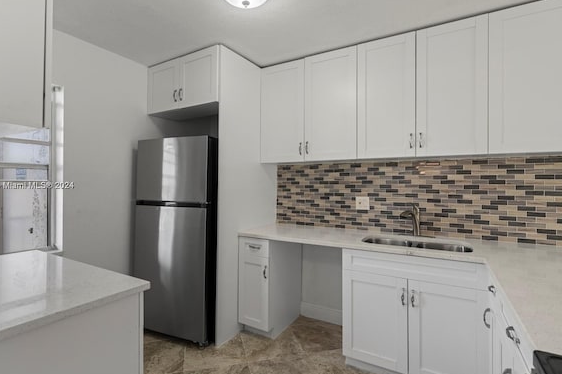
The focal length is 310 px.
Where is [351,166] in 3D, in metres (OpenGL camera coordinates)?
(0.62, 0.18, -2.76)

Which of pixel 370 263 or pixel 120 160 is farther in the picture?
pixel 120 160

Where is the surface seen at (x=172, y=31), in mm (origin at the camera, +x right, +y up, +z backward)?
(-791, 1130, -2175)

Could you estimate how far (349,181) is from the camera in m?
2.76

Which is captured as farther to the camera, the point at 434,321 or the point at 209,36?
the point at 209,36

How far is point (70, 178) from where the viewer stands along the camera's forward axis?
2253 mm

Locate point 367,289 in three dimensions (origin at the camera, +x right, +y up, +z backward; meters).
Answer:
(0.56, -0.67, -2.04)

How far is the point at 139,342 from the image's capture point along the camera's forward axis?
1174 mm

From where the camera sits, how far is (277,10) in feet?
6.33

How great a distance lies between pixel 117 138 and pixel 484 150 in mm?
2770

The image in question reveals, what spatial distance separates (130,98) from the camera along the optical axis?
2.67m

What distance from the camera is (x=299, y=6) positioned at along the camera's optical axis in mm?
1892

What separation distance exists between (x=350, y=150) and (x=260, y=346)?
1.70m

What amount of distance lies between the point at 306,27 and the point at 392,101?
818 mm

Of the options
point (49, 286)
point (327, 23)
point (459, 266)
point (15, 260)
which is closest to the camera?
point (49, 286)

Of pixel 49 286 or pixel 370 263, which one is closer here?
pixel 49 286

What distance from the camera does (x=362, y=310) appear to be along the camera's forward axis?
2.07 m

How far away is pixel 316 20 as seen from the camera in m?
2.07

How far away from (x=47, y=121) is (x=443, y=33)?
2.33 meters

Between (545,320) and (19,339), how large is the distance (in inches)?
60.5

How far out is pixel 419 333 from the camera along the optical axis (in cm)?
189

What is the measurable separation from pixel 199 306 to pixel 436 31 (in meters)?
2.60

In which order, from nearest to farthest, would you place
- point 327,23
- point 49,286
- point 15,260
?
point 49,286 < point 15,260 < point 327,23
